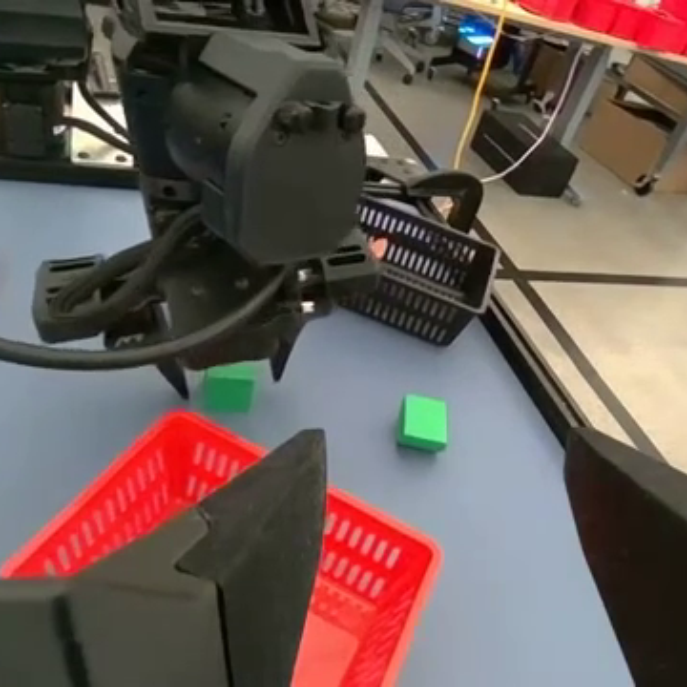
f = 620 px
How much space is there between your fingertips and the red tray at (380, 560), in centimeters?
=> 21.3 cm
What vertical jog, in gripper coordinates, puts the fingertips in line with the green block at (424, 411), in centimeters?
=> 12.6 cm down
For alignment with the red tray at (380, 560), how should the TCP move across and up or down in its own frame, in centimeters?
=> 1.3 cm left, 14.9 cm down
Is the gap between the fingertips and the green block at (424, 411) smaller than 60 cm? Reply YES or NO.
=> YES
